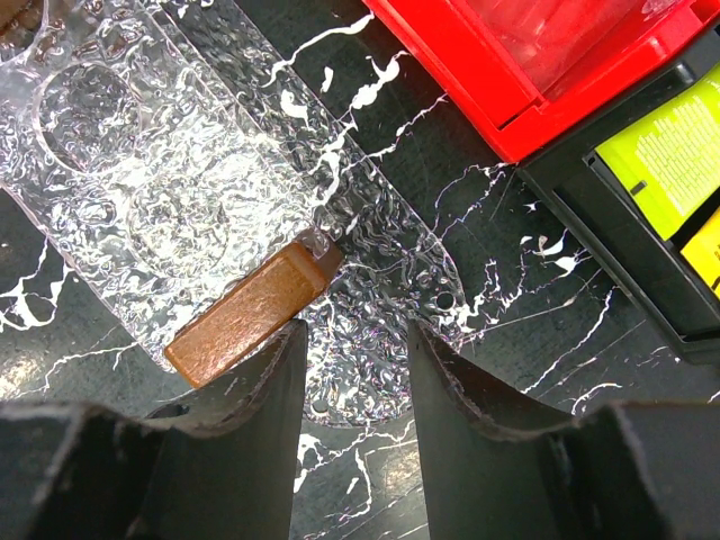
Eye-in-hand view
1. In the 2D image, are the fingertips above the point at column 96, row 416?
Yes.
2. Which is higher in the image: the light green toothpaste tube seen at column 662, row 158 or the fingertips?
The light green toothpaste tube seen at column 662, row 158.
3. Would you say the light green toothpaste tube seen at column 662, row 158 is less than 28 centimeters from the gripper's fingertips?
Yes.
